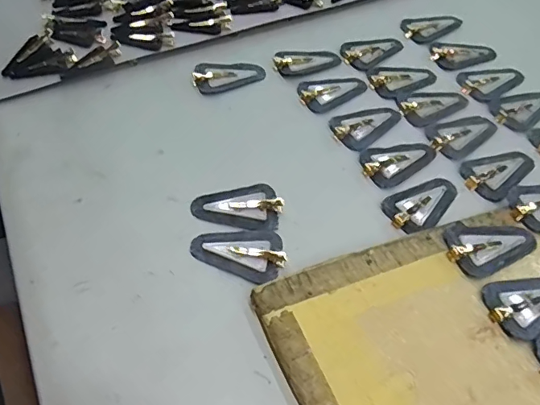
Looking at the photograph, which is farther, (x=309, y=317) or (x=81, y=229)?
(x=81, y=229)

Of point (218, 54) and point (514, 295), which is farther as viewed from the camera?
point (218, 54)

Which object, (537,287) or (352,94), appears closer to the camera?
(537,287)

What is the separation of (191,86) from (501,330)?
325mm

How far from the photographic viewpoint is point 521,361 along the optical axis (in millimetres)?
310

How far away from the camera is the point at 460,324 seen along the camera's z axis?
0.322 metres

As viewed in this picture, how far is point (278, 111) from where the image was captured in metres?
0.435

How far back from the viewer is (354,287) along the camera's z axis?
0.329 m

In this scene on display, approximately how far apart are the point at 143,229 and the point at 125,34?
0.223 metres

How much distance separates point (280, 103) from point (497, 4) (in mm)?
297

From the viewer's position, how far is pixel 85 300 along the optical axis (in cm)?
31.7

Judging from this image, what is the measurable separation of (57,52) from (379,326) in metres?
0.371

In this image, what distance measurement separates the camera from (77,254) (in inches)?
13.21

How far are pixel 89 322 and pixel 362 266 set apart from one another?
0.195 meters

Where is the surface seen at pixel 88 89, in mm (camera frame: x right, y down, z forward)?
(-170, -105, 428)

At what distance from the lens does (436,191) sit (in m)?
0.396

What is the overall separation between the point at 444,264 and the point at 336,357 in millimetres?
109

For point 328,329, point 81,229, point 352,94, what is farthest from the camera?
point 352,94

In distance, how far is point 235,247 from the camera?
1.134 feet

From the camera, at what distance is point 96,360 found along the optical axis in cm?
29.8

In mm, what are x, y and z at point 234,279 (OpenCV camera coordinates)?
(-26, 55, 334)

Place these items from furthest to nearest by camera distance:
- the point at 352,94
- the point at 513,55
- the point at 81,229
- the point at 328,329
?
the point at 513,55, the point at 352,94, the point at 81,229, the point at 328,329

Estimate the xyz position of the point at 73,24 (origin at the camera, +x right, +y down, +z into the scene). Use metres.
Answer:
(-0.197, -0.179, 0.458)
